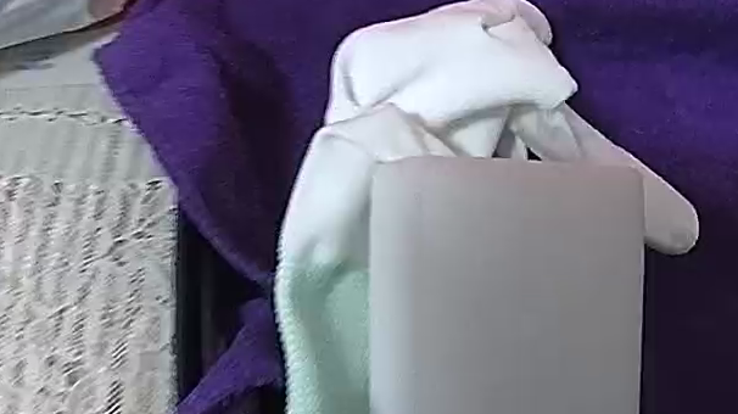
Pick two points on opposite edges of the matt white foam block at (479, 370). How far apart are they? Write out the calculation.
Actual span ~ 5.3 cm
Edge pixels: (370, 368), (638, 375)
Span in pixels = sqrt((638 - 370)**2 + (375 - 368)**2) = 268 px
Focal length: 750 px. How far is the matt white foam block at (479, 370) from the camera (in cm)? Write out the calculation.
Distance from the camera = focal length * actual span / span in pixels = 750 * 5.3 / 268 = 14.8 cm
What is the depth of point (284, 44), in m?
0.21
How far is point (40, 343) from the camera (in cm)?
17.8
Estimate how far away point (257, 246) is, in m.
0.17
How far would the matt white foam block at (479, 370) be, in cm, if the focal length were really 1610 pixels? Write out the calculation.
Distance from the camera = focal length * actual span / span in pixels = 1610 * 5.3 / 268 = 31.8 cm
